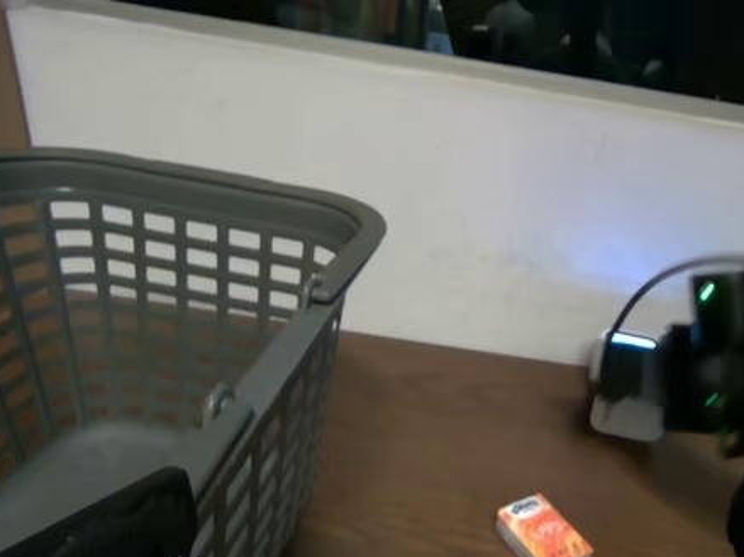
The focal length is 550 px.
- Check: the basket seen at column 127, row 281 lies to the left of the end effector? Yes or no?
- Yes.
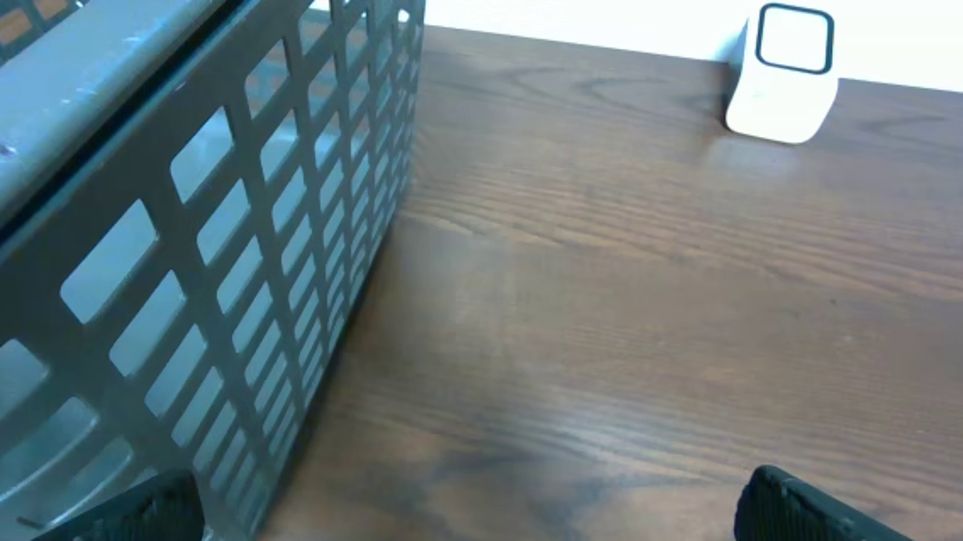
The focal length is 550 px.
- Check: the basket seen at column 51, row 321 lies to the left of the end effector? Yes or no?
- Yes.
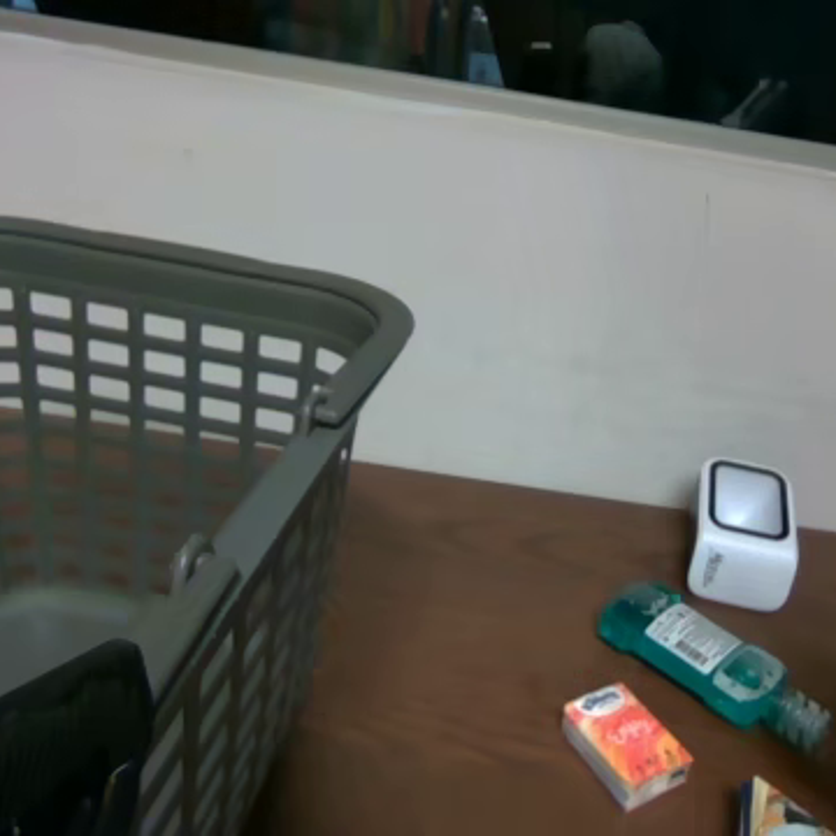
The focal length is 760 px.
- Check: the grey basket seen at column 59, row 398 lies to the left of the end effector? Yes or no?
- Yes.
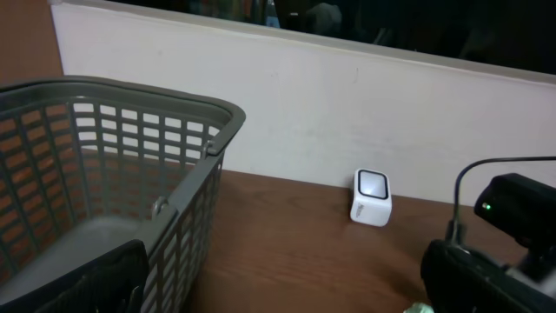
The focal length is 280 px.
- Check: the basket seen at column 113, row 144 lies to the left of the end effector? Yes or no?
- Yes.
